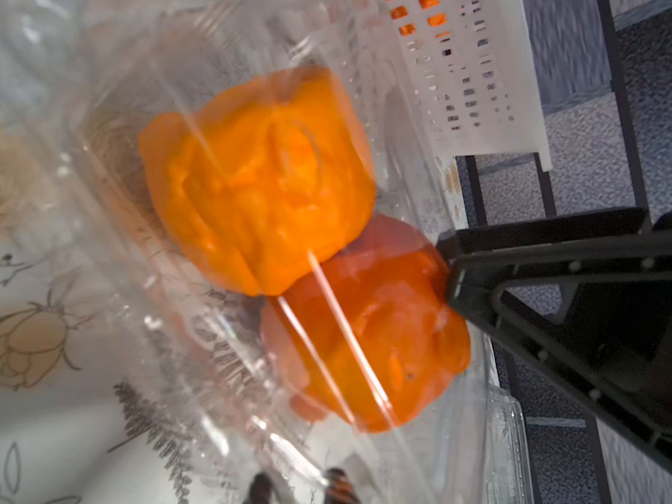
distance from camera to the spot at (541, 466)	58.9 centimeters
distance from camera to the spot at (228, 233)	9.5 centimeters
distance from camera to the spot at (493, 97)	22.0 centimeters
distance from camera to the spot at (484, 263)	11.6 centimeters
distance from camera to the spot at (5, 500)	7.4 centimeters
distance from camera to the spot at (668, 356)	10.4 centimeters
